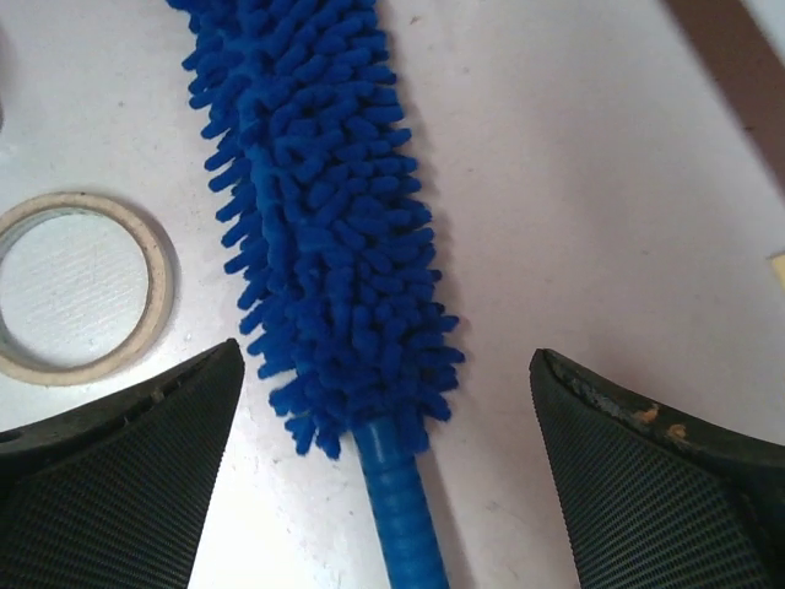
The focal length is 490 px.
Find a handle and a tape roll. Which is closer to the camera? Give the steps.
Handle: pixel (405, 527), depth ≈ 20.2 cm
Tape roll: pixel (39, 209), depth ≈ 22.7 cm
Compare the depths: 20.2 < 22.7
Answer: handle
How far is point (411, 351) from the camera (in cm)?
20.7
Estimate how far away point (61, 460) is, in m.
0.069
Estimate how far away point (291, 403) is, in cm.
21.5
